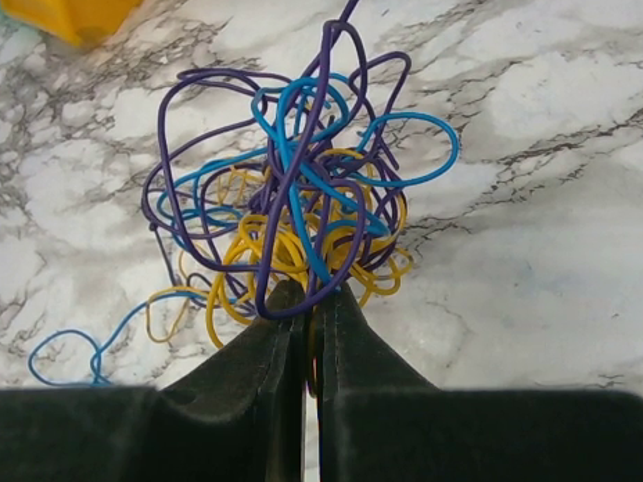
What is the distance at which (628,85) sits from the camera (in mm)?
220

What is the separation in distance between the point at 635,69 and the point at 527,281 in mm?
101

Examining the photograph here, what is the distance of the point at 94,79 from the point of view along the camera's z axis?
40.9 cm

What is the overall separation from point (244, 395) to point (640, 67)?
225mm

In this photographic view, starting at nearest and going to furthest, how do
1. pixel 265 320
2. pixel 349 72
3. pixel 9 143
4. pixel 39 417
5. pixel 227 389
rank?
pixel 39 417
pixel 227 389
pixel 265 320
pixel 349 72
pixel 9 143

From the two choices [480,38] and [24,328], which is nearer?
[480,38]

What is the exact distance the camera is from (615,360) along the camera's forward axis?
19.2 centimetres

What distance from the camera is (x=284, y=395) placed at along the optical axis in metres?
0.08

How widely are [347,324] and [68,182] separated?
33.3cm

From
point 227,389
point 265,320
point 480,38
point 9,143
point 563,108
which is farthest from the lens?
point 9,143

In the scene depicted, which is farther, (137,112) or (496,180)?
(137,112)

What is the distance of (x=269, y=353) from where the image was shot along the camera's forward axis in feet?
0.31

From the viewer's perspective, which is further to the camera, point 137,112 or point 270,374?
point 137,112

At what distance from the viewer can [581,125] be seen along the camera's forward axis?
22.4 cm

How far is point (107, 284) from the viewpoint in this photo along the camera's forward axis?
0.33 metres

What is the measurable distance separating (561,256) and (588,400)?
19.5cm

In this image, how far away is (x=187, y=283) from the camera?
11.72 inches

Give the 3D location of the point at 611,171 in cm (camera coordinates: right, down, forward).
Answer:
(11.6, -2.8, 21.2)

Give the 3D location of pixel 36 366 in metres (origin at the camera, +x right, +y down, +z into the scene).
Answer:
(-0.172, 0.076, 0.335)

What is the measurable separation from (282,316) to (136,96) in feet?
1.02

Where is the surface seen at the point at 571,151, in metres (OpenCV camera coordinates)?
(0.104, -0.037, 0.222)

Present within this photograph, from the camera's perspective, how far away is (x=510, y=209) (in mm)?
227

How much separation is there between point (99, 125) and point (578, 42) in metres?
0.31
